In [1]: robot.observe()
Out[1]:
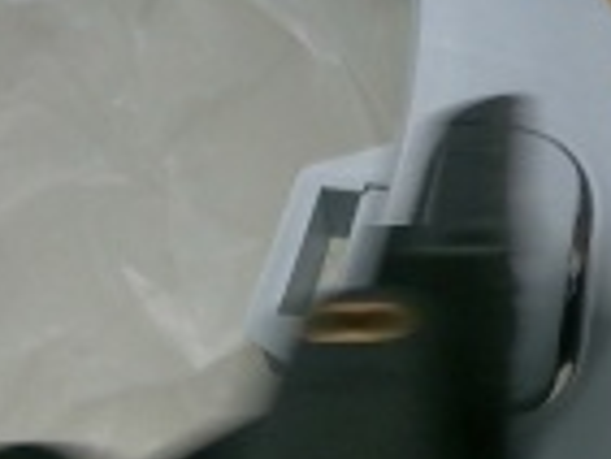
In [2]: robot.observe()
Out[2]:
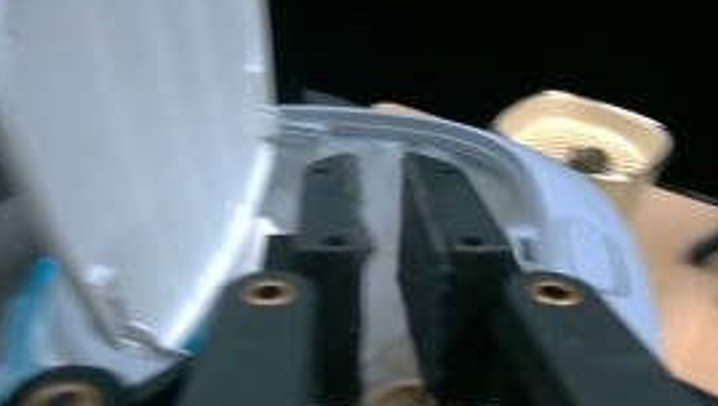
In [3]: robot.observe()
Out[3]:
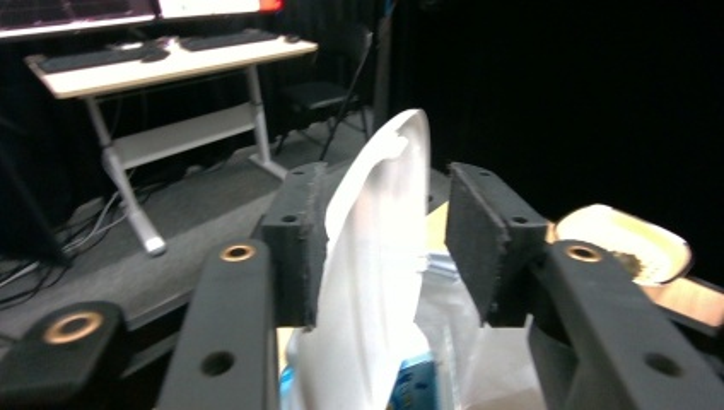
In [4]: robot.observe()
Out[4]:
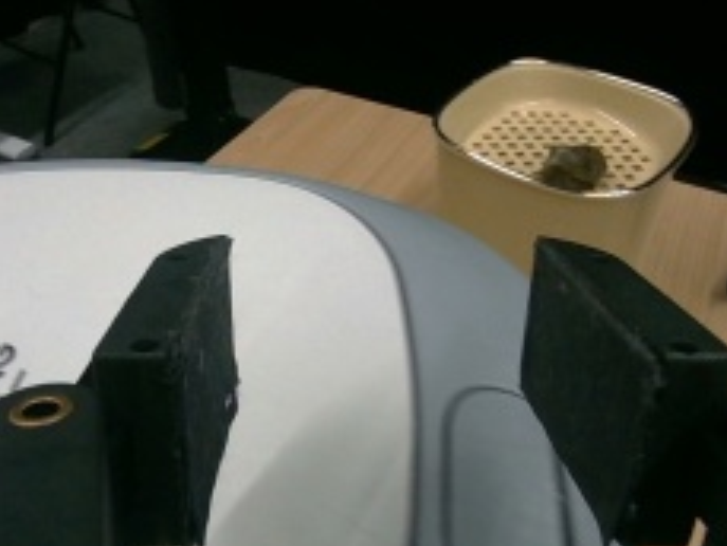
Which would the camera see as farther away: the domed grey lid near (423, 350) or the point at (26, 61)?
The point at (26, 61).
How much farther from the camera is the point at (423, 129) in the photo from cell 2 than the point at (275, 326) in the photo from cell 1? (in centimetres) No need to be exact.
19 cm.
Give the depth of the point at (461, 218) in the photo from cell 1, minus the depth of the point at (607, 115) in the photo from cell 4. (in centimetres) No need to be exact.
-40 cm.
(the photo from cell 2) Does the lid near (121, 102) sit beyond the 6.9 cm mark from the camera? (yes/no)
Yes.
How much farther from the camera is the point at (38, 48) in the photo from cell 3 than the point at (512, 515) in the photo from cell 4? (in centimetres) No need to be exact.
137 cm.
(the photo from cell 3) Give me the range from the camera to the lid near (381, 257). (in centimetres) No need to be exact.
18 cm.
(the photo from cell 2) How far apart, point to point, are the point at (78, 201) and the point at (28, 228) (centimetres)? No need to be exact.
171 cm.
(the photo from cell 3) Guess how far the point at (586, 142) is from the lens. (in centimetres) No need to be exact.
112 cm.
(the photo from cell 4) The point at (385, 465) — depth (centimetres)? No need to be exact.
12 cm.
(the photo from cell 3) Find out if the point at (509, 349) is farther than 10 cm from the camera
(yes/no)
Yes.
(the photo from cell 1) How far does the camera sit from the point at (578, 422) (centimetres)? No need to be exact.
9 cm.
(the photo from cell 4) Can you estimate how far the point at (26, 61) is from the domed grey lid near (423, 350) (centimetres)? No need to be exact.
250 cm.
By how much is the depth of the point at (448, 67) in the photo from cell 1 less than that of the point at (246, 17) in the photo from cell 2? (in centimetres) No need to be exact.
12 cm.
